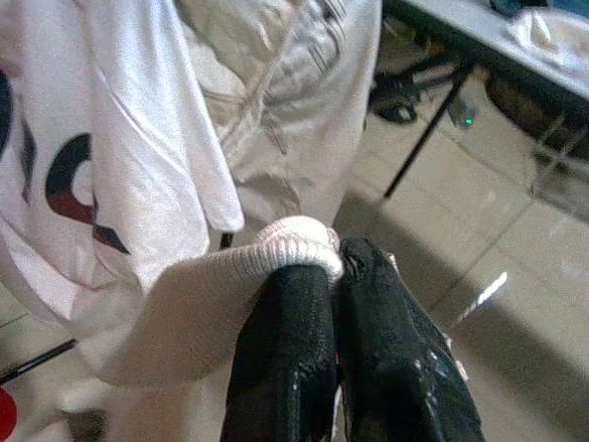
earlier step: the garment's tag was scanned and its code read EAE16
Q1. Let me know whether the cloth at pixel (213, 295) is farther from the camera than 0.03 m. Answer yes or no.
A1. yes

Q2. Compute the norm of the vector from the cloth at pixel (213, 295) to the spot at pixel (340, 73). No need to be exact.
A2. 0.39 m

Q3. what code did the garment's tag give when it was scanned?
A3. the tag's code was EAE16.

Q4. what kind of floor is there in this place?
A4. it's a shiny, light-coloured tiled floor.

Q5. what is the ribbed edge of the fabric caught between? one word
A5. gripper

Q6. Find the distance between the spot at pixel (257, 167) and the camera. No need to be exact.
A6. 0.51 m

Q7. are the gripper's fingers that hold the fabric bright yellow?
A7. no, they're black

